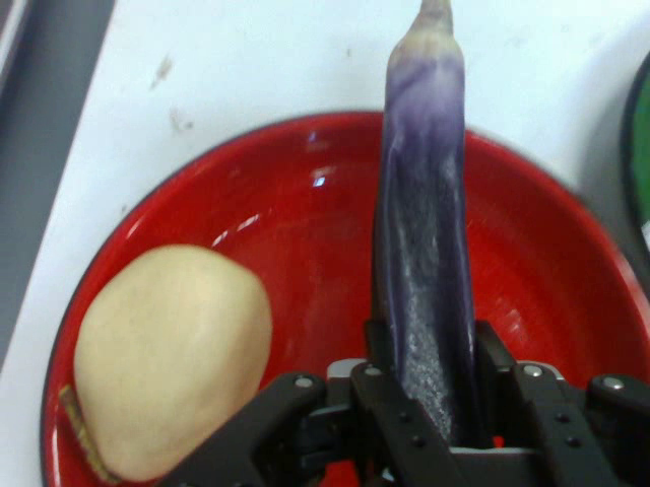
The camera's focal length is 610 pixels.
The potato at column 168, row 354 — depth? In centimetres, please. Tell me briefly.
In this image, the depth of the potato at column 168, row 354 is roughly 22.6 centimetres.
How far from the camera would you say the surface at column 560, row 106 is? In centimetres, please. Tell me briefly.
The distance from the camera to the surface at column 560, row 106 is 30.8 centimetres.
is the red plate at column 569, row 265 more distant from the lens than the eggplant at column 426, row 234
Yes.
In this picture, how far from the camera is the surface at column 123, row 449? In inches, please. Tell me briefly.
Looking through the camera, the surface at column 123, row 449 is about 9.1 inches away.
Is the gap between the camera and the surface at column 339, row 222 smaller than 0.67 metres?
Yes.
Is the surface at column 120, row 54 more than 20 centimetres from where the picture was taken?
Yes.
